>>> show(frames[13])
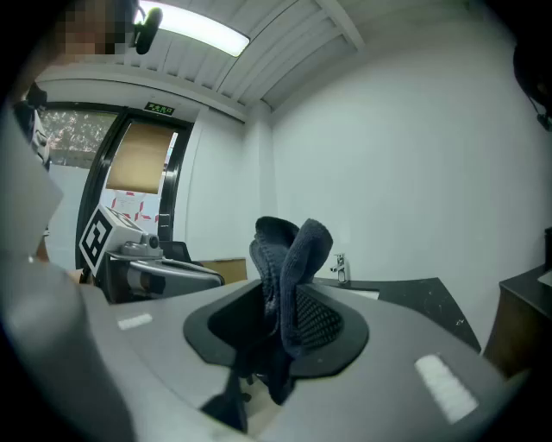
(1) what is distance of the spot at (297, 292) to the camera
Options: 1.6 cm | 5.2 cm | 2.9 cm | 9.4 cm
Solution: 9.4 cm
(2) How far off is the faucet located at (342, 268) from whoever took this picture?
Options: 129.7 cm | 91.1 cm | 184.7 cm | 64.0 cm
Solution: 64.0 cm
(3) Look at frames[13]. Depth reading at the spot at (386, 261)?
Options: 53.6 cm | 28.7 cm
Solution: 53.6 cm
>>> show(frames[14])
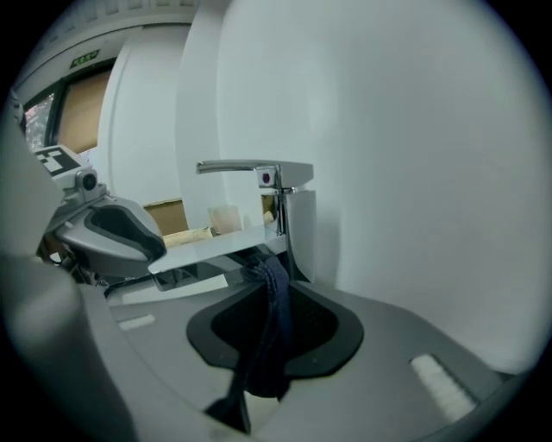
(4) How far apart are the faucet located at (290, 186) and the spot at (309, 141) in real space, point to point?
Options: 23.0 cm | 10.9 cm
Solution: 10.9 cm
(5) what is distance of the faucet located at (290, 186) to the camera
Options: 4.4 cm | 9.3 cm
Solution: 9.3 cm
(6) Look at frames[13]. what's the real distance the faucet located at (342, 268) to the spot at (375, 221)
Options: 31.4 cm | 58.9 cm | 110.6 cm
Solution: 31.4 cm
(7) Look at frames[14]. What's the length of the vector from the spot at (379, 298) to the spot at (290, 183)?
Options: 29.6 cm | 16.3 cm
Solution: 16.3 cm
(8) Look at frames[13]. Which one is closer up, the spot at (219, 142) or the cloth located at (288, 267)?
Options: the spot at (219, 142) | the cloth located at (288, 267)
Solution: the cloth located at (288, 267)
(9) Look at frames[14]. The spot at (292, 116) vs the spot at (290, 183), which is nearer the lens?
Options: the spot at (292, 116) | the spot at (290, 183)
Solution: the spot at (290, 183)
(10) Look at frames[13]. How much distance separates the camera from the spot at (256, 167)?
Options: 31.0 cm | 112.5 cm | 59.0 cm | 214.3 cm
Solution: 112.5 cm
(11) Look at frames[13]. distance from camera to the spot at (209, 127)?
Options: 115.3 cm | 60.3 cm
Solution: 115.3 cm
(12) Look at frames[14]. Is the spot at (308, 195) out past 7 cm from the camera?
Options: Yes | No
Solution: Yes
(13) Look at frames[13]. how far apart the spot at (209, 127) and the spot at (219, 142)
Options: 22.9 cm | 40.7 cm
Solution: 22.9 cm
